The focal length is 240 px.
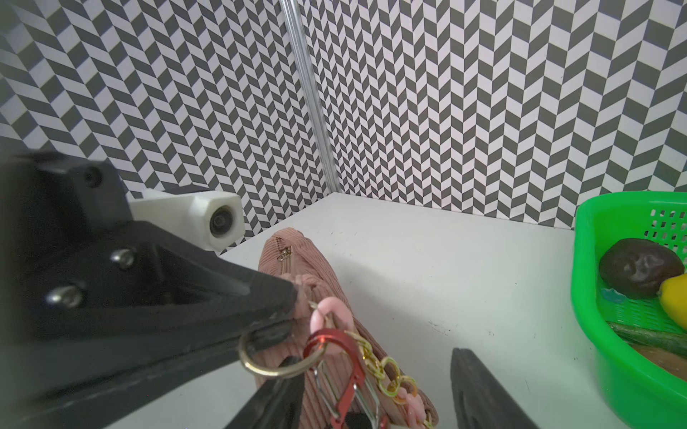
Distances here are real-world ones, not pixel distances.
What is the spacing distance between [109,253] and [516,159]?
0.502 m

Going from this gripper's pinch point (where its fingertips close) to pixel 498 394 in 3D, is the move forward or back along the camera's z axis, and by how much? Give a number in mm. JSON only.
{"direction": "back", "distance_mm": 31}

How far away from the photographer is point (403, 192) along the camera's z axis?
1.971ft

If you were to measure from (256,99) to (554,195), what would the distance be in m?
0.643

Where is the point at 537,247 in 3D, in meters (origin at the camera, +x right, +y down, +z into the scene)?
(0.285, 0.036, 0.382)

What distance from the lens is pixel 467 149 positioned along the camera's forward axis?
18.04 inches

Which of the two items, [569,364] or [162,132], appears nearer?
[569,364]

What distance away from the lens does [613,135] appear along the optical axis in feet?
1.079

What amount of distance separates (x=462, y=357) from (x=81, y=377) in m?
0.115

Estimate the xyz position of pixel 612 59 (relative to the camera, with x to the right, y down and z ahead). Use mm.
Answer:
(320, -193, 301)

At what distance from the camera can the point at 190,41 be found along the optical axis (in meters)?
0.469

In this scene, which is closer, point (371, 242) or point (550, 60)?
point (550, 60)

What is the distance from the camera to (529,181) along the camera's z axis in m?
0.413

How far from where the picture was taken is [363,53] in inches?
20.24

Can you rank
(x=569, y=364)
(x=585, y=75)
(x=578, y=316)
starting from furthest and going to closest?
(x=585, y=75) > (x=569, y=364) > (x=578, y=316)

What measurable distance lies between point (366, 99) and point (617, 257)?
0.499m

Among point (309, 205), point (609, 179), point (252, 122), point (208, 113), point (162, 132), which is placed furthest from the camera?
point (309, 205)

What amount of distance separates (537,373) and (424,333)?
0.362 ft

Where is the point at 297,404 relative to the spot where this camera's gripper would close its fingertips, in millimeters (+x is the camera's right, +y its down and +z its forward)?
(-23, 12, -6)

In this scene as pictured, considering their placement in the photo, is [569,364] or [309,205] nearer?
[569,364]

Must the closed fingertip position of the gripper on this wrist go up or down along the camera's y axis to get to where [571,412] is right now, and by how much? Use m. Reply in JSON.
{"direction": "down", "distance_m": 0.098}

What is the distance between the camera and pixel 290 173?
26.73 inches

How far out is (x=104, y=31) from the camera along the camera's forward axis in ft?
1.280

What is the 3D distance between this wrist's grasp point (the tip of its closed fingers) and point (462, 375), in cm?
3.8

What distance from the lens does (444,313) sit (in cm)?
30.7

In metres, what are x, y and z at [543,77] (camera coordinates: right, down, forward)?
(0.269, -0.199, 0.350)

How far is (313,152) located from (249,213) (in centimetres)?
24.9
